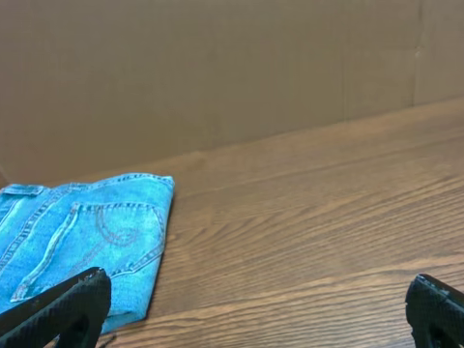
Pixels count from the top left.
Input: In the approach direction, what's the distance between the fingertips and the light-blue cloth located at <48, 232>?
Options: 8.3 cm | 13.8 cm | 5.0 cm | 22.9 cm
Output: 22.9 cm
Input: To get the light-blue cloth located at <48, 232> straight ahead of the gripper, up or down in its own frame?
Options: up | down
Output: down
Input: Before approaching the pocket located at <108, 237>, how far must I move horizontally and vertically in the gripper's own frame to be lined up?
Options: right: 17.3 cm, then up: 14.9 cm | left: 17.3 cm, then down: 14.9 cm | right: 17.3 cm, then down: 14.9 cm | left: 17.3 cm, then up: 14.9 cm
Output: left: 17.3 cm, then down: 14.9 cm
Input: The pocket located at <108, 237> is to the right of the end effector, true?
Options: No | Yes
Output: No
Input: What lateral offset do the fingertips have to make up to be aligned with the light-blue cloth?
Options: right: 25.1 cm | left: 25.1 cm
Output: left: 25.1 cm
